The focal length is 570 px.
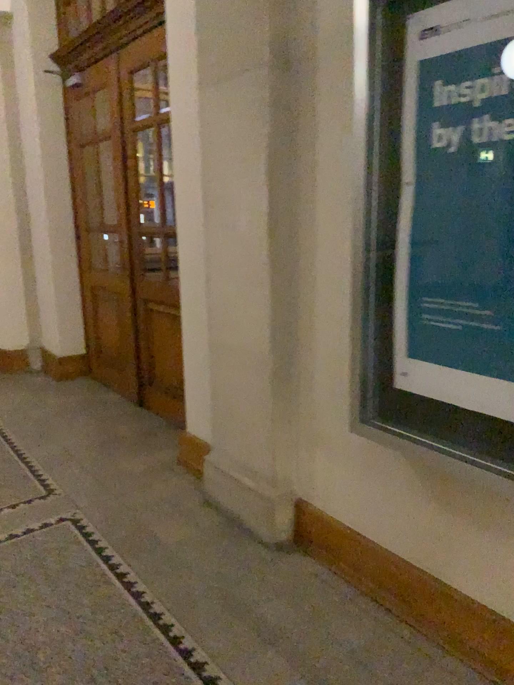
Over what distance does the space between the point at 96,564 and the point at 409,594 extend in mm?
1332

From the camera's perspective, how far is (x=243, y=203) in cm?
249

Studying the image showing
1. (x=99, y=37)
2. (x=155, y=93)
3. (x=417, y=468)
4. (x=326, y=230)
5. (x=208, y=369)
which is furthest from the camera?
(x=99, y=37)

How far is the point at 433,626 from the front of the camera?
2.04m

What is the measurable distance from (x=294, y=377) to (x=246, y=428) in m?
0.41

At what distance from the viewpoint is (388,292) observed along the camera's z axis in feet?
6.38

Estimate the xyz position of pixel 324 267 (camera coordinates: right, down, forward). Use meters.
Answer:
(0.28, -0.28, 2.35)

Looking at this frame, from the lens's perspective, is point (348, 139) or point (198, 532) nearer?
point (348, 139)

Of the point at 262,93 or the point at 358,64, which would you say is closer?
the point at 358,64

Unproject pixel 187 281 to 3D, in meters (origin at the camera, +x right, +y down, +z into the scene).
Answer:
(-0.38, -0.30, 3.20)

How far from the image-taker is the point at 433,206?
5.74ft

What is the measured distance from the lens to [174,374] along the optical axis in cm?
410

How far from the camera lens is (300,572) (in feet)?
7.99

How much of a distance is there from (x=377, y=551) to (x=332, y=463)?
391mm

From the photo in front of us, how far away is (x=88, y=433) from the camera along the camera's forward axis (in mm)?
4020

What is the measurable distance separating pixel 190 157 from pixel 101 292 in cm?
236

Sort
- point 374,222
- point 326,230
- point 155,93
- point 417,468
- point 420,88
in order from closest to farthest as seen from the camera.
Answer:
point 420,88, point 374,222, point 417,468, point 326,230, point 155,93

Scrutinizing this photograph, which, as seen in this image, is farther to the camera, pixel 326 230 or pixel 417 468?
pixel 326 230

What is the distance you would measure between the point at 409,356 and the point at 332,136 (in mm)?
914

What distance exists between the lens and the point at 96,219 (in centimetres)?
480

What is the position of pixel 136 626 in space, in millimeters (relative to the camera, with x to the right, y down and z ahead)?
(-447, 1091, 2139)

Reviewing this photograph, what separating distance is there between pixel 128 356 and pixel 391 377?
9.81 feet

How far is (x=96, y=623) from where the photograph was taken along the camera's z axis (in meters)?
2.16
